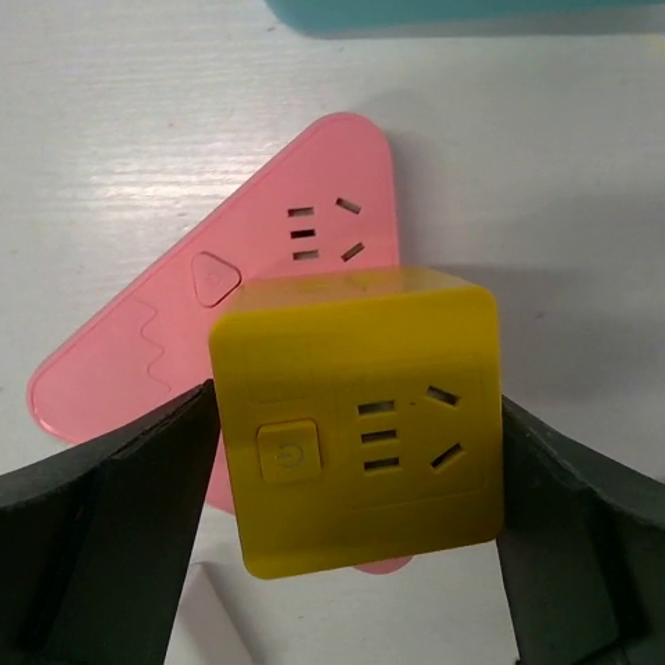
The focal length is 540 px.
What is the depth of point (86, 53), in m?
0.185
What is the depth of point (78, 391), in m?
0.172
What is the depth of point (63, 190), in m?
0.195
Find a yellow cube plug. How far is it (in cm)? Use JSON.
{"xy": [358, 380], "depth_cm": 11.0}
